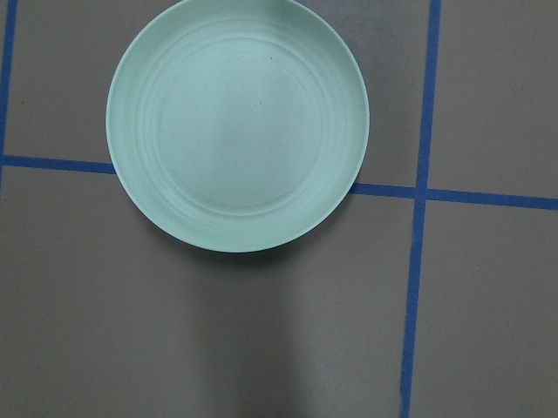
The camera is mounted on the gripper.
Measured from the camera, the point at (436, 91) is 36.5 cm away.
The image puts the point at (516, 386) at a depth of 35.9 cm.
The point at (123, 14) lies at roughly 38.6 cm from the camera.
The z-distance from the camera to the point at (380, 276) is 36.8 cm.
